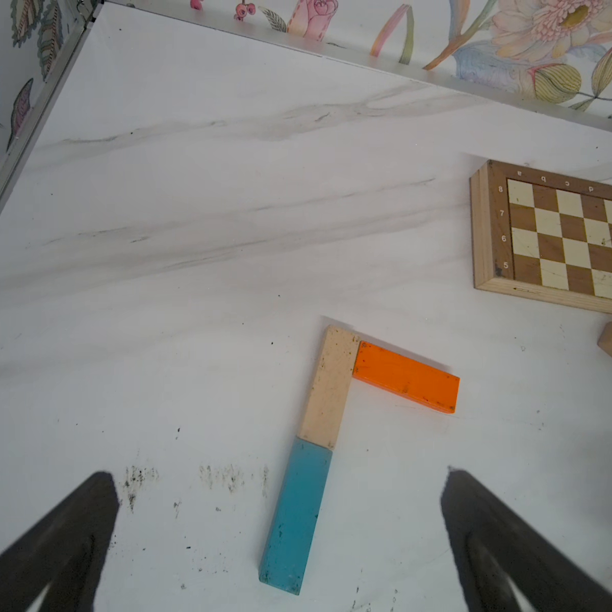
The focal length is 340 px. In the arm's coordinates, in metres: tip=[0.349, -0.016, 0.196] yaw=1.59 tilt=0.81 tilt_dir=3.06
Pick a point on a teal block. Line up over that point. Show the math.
Teal block: pixel (295, 519)
Where the gripper would land: (257, 450)
Gap right in the picture ≈ 0.027 m
Gap up in the picture ≈ -0.042 m
Picture right, in the arm's axes = (cos(yaw), sin(yaw)) = (cos(1.59), sin(1.59)) = (-0.019, 1.000)
Picture up, in the arm's axes = (-sin(yaw), cos(yaw)) = (-1.000, -0.019)
Move = gap right × picture right + gap up × picture up = 0.027 × (-0.019, 1.000) + (-0.042) × (-1.000, -0.019) = (0.041, 0.028) m
Goal = tip + move = (0.349, -0.016) + (0.041, 0.028) = (0.390, 0.012) m
Distance to move = √(0.041² + 0.028²) = 0.050 m
Lined up already (within 0.02 m)? 0.050 ≥ 0.02, so no
